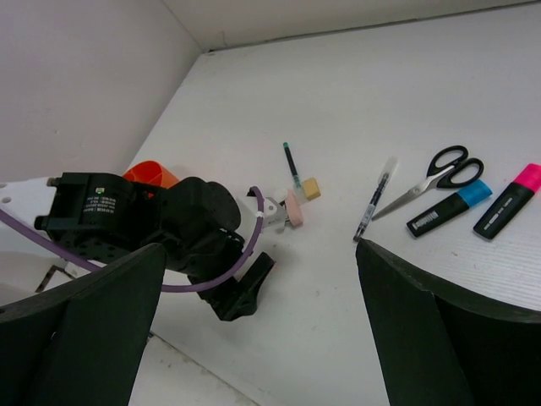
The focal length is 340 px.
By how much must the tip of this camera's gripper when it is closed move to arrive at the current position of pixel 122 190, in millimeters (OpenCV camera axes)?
(-129, -32, 148)

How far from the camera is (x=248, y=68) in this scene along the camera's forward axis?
0.817 metres

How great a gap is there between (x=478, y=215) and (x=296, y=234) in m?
0.247

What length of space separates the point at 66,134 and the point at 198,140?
1.030ft

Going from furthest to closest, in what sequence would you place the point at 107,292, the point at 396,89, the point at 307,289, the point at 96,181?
the point at 396,89 → the point at 307,289 → the point at 96,181 → the point at 107,292

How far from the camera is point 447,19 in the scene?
0.584 m

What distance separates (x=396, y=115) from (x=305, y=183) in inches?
7.24

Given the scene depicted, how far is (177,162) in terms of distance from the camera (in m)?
0.769

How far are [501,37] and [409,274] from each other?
591 mm

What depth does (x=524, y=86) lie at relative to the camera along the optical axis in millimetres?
457

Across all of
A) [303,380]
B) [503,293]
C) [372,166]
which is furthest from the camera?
[372,166]

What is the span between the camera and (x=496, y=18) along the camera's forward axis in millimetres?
535

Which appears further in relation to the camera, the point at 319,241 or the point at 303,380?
the point at 319,241

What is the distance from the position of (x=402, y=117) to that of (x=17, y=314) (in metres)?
0.552

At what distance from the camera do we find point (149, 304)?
0.129 metres

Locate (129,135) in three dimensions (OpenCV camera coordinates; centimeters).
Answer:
(-38.4, -18.7, 89.5)

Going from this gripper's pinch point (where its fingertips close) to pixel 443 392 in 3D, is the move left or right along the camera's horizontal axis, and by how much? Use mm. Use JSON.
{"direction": "right", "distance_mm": 44}

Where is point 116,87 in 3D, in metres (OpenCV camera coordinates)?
(-0.398, -0.300, 0.846)

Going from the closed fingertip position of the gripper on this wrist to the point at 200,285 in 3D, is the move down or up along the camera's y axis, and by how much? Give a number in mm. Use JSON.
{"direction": "down", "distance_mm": 74}

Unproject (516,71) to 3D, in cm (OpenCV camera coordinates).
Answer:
(35.1, -19.1, 47.3)

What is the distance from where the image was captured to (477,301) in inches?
3.08

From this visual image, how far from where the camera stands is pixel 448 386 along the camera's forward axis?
0.239 ft

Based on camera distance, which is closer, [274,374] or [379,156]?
[274,374]

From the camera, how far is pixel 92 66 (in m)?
0.795

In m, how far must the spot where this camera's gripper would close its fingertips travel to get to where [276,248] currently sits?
0.380

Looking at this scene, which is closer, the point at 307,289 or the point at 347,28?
the point at 307,289
